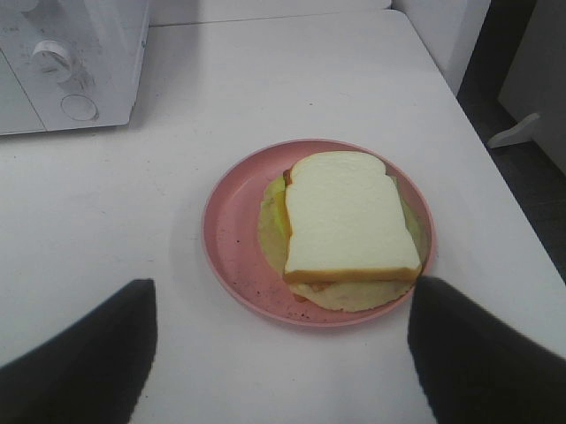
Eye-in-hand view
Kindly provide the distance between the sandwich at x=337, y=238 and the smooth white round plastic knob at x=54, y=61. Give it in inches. 12.3
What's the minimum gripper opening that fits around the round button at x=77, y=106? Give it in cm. 3.6
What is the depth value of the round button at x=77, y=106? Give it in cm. 48.3
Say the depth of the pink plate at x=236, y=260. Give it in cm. 40.4
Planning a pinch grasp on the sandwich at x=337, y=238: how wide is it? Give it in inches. 5.1
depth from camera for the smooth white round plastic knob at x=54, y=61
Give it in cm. 42.2
